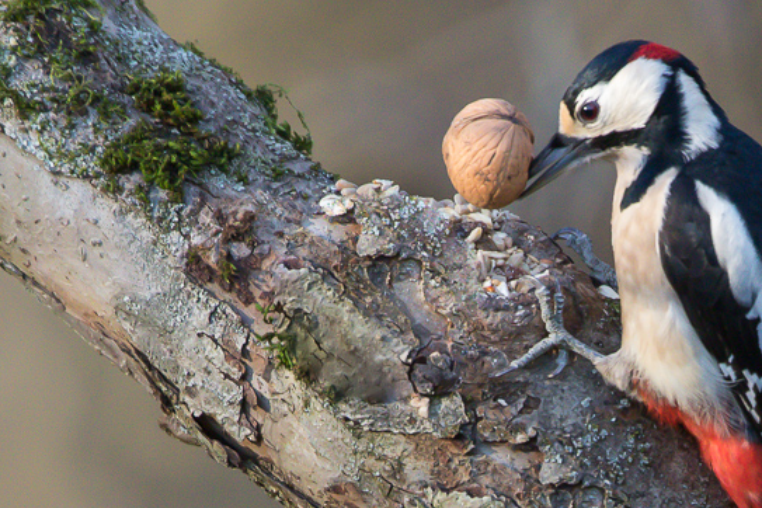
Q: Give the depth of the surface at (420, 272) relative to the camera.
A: 31.3 cm
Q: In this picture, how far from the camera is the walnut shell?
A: 35.4 cm
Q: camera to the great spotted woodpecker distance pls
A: 35.4 cm
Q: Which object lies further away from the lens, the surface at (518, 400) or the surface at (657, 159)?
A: the surface at (657, 159)
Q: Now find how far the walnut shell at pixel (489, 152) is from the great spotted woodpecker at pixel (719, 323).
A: 9.3 cm
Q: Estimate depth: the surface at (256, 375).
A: 30.1 cm
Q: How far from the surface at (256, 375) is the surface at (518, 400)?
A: 7.3 cm
